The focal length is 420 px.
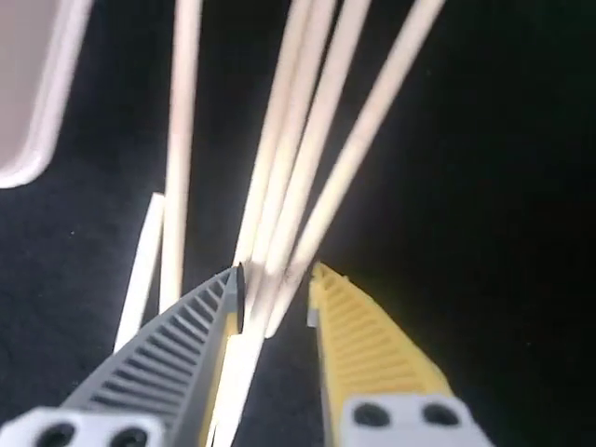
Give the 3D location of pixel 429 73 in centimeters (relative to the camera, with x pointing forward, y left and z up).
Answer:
(10.9, -3.6, 3.7)

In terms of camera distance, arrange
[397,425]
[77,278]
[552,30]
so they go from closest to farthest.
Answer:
[397,425]
[552,30]
[77,278]

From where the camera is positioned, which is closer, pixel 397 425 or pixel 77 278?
pixel 397 425

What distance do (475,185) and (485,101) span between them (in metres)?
0.022

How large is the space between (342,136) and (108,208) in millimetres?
73

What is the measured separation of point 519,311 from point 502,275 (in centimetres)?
1.2

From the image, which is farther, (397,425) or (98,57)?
(98,57)

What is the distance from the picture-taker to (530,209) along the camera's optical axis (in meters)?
0.115

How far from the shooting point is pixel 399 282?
0.124 m

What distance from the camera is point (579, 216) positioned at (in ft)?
0.372

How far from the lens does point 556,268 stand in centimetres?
11.8

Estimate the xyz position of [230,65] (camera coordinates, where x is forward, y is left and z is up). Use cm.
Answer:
(11.4, 1.5, 4.1)

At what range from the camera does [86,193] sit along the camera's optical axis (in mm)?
128

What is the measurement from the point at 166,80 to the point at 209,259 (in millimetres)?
53

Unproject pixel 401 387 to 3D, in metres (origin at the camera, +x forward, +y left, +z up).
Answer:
(0.083, -0.022, -0.033)

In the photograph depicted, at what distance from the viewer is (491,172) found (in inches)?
4.47

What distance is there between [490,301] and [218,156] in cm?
8.8

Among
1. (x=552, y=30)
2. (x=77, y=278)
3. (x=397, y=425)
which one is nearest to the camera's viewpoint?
(x=397, y=425)

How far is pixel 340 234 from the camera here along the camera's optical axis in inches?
4.85

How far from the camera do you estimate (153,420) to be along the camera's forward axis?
72mm

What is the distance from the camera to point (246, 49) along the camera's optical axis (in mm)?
113

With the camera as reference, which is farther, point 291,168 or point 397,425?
point 291,168

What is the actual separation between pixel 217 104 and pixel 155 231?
43 mm
